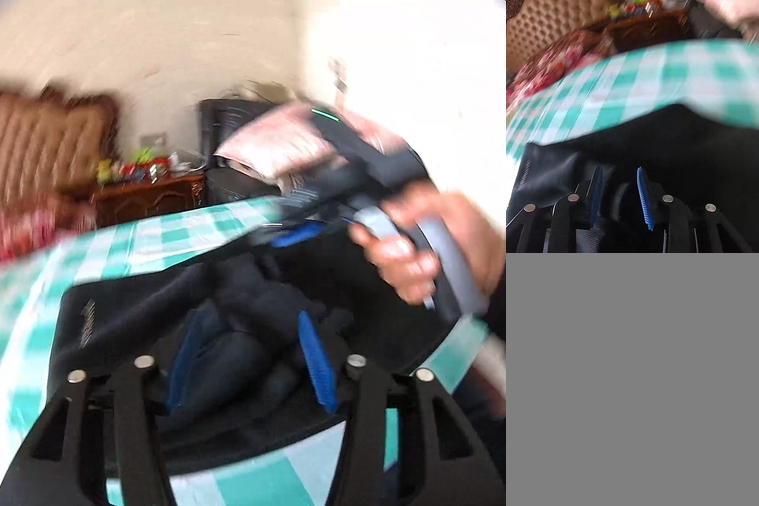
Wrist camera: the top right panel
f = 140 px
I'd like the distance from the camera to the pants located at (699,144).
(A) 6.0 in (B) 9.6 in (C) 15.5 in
(A) 6.0 in
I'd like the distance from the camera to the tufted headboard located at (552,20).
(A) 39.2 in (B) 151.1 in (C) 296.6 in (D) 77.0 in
(A) 39.2 in
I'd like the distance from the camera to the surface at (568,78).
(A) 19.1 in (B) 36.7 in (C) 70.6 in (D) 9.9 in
(A) 19.1 in
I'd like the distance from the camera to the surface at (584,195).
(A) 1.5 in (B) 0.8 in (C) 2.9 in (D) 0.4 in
(C) 2.9 in
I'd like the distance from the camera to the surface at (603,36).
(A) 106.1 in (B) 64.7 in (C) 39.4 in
(C) 39.4 in
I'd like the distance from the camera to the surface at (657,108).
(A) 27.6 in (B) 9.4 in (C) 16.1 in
(B) 9.4 in
